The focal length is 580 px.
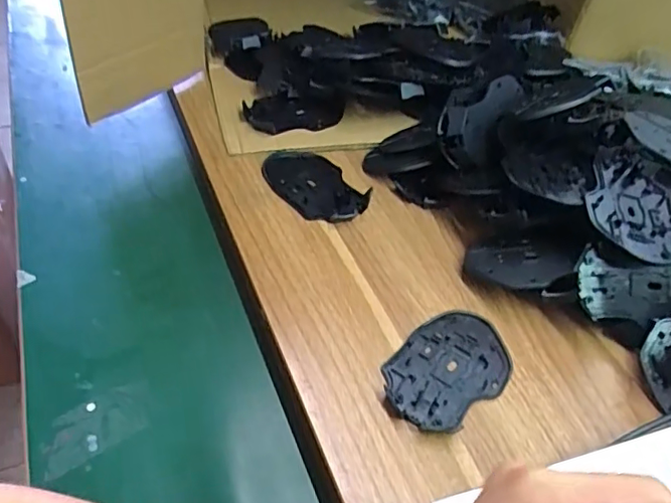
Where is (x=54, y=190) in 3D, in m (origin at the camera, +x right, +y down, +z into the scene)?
(-0.279, -0.061, 0.570)

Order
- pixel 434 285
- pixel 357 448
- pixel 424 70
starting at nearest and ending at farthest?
1. pixel 357 448
2. pixel 434 285
3. pixel 424 70

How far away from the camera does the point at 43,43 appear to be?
0.778 meters

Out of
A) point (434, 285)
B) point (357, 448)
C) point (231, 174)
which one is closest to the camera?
point (357, 448)

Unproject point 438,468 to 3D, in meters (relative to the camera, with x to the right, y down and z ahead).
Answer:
(0.067, 0.142, 0.385)

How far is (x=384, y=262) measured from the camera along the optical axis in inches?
20.21

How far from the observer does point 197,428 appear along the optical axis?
40.8 cm

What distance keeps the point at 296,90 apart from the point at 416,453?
16.45 inches

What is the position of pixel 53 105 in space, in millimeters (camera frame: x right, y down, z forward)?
(-330, -172, 672)

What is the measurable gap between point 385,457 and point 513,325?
0.541ft

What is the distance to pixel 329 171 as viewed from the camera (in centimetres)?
58.2

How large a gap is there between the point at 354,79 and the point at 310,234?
0.206 meters

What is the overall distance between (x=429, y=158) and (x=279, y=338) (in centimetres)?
24.1

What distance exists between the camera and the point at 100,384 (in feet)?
1.390

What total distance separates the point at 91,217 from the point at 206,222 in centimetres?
11.4

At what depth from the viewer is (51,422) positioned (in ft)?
1.309

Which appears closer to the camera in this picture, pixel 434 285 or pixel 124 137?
pixel 434 285

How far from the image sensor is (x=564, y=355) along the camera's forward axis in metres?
0.465

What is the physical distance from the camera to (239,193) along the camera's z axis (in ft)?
1.802

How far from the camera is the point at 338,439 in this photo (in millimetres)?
388

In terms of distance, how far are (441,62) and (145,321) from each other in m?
0.415

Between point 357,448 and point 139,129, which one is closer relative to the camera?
point 357,448

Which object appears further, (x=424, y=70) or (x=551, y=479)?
(x=424, y=70)
